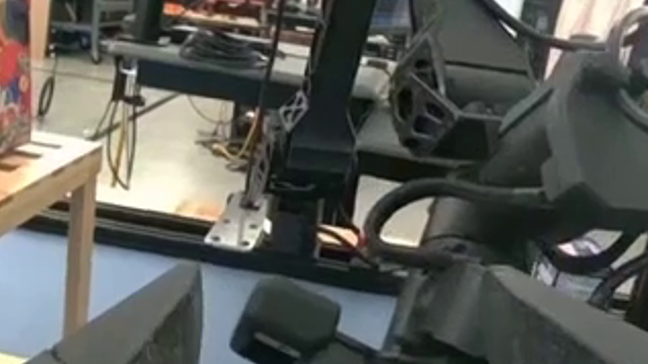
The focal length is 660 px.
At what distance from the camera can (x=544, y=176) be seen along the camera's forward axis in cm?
27.0

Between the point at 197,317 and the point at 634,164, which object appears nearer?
the point at 197,317

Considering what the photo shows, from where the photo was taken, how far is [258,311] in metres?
0.278

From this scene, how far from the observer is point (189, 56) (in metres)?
1.071

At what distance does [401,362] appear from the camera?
0.290 meters

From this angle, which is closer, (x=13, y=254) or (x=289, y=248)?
(x=13, y=254)

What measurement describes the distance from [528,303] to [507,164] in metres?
0.214

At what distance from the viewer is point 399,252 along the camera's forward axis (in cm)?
31.1

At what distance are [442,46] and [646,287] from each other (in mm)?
409

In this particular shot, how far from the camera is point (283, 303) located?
0.920ft

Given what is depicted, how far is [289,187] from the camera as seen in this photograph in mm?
645

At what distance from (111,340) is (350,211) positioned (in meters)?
0.687

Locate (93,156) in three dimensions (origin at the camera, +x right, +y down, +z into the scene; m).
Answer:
(-0.136, -0.015, 0.382)

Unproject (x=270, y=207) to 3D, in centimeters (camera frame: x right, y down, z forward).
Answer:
(-5.5, 2.6, 67.2)

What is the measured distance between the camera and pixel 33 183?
310mm

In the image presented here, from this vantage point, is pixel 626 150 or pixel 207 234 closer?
pixel 626 150

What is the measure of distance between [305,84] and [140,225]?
237mm

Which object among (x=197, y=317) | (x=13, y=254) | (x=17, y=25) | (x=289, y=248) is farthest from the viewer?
(x=289, y=248)

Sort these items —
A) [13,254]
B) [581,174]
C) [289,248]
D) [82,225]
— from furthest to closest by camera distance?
[289,248] → [13,254] → [82,225] → [581,174]

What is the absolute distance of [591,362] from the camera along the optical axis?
0.076 m

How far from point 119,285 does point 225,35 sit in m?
0.656

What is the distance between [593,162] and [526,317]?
0.616 ft

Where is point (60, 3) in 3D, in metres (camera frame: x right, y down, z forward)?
(-2.220, -1.502, 5.418)
